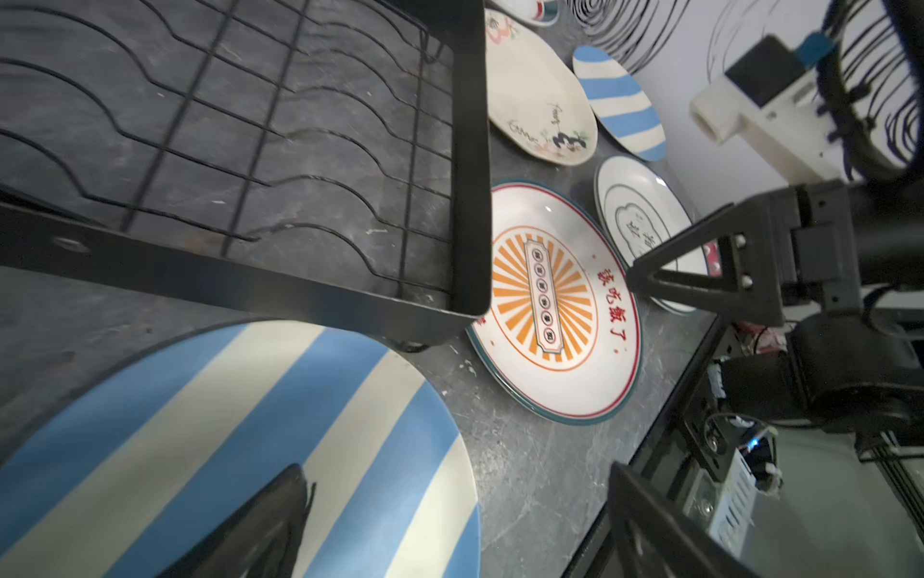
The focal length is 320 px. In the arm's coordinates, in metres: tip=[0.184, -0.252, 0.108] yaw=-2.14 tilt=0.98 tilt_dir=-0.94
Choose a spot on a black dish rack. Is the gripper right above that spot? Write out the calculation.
Black dish rack: at (245, 151)
Where the gripper would land: (365, 466)
Gap right in the image ≈ -0.093 m
Gap up in the image ≈ 0.165 m
Image right, in the arm's axes = (cos(yaw), sin(yaw)) = (cos(-2.14), sin(-2.14)) = (-0.539, -0.842)
Image up, in the arm's axes = (-sin(yaw), cos(yaw)) = (0.842, -0.539)
Move = gap right × image right + gap up × image up = -0.093 × (-0.539, -0.842) + 0.165 × (0.842, -0.539) = (0.189, -0.011) m
Target = tip + move = (0.184, -0.252) + (0.189, -0.011) = (0.373, -0.263) m
Length of the move = √(0.189² + (-0.011)²) = 0.189 m
Lined up (within 0.02 m)? 0.189 ≥ 0.02, so no
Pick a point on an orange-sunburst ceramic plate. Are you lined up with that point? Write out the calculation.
Orange-sunburst ceramic plate: at (556, 338)
Where the gripper would land: (365, 466)
Gap right in the image ≈ 0.150 m
Gap up in the image ≈ 0.087 m
Image right, in the arm's axes = (cos(yaw), sin(yaw)) = (cos(-2.14), sin(-2.14)) = (-0.539, -0.842)
Image up, in the arm's axes = (-sin(yaw), cos(yaw)) = (0.842, -0.539)
Move = gap right × image right + gap up × image up = 0.150 × (-0.539, -0.842) + 0.087 × (0.842, -0.539) = (-0.008, -0.173) m
Target = tip + move = (0.184, -0.252) + (-0.008, -0.173) = (0.176, -0.425) m
Length of the move = √((-0.008)² + (-0.173)²) = 0.173 m
Lined up (within 0.02 m)? 0.173 ≥ 0.02, so no
